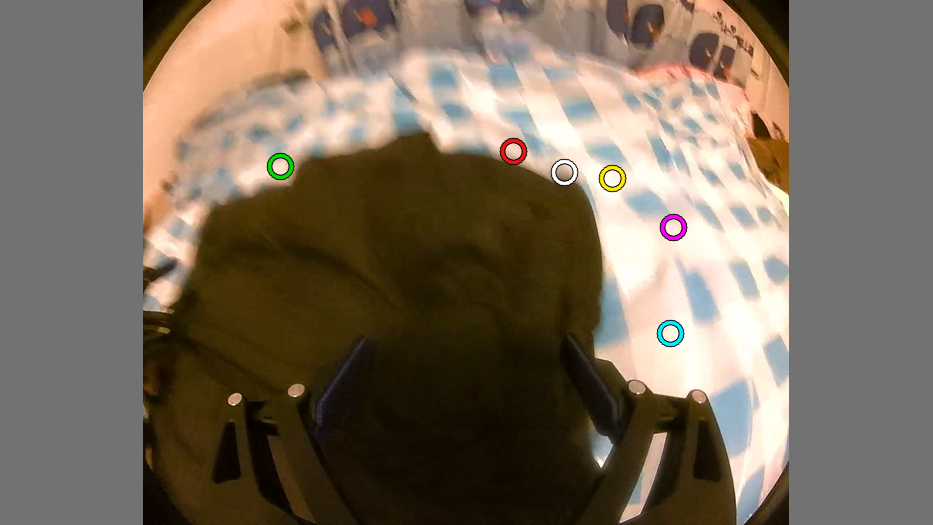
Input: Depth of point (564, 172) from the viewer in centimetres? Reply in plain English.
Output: Maybe 24.7 cm.
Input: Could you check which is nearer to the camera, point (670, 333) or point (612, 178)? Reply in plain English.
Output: That's point (670, 333).
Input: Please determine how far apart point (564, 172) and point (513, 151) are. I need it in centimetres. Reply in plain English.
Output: Estimated: 8.0 cm.
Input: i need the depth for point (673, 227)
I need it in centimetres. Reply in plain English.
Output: 18.3 cm, roughly.
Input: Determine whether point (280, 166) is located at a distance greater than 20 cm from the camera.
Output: Yes
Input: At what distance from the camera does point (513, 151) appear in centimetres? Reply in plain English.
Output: Its depth is about 29.3 cm.
